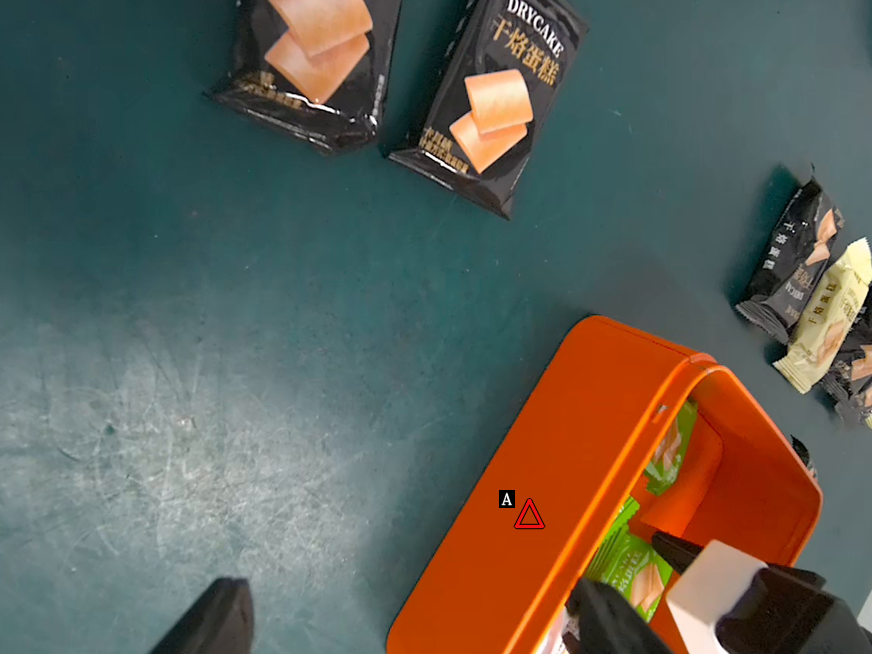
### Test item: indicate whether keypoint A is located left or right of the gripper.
right

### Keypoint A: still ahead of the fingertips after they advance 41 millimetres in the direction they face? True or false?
true

